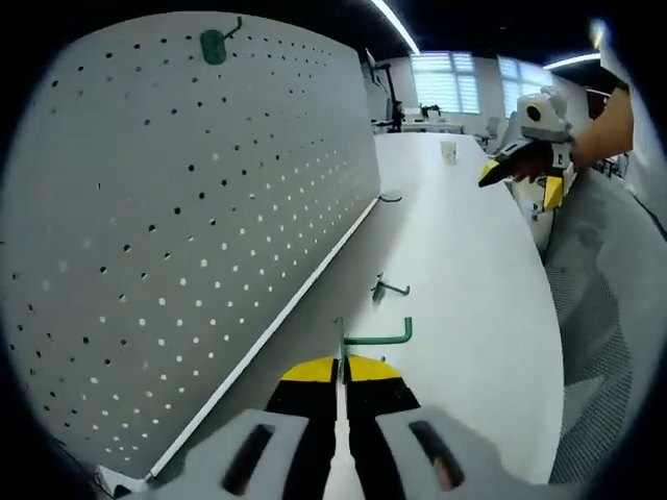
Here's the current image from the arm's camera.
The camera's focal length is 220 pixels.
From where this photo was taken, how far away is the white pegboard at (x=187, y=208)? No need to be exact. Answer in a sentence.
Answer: I'd estimate 14 centimeters.
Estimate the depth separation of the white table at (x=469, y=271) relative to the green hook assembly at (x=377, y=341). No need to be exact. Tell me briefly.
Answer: Looks like 5 centimeters.
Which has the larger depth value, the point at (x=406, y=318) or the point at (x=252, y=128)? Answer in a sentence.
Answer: It would be the point at (x=406, y=318).
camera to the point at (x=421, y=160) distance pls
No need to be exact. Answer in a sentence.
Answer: It's 78 centimeters away.
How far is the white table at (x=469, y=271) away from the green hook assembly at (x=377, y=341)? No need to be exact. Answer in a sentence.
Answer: I'd say 17 centimeters.
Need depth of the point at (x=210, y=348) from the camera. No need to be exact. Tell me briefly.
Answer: Close to 18 centimeters.
